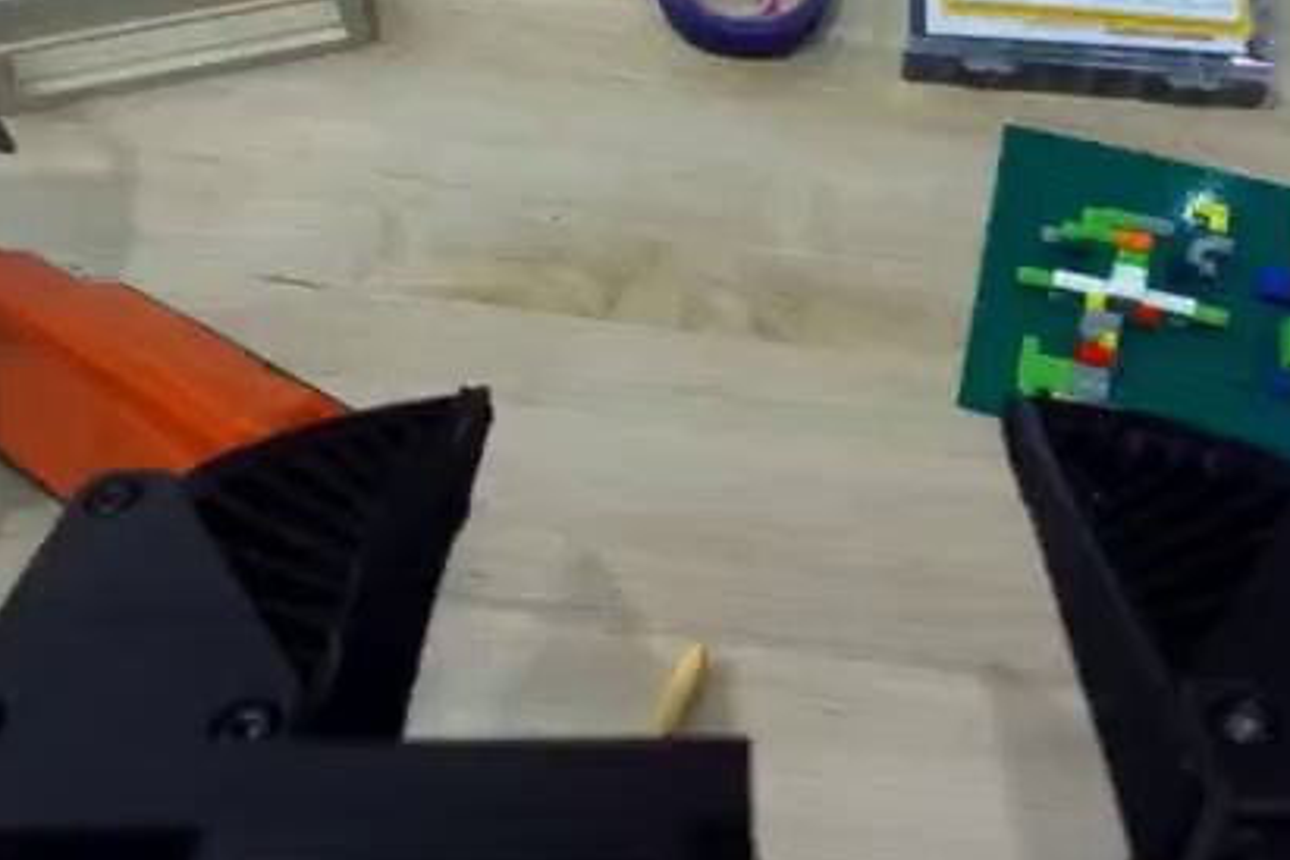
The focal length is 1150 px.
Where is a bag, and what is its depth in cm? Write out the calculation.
Location: (92, 362)
Endpoints: (25, 477), (121, 286)
Span in pixels = sqrt((121 - 25)^2 + (477 - 286)^2) = 214 px
Actual span ≈ 8.5 cm
Distance from the camera = focal length * actual span / span in pixels = 1150 * 8.5 / 214 = 45.7 cm
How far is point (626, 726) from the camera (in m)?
0.45
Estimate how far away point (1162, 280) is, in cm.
53.6
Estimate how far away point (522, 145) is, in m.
0.57
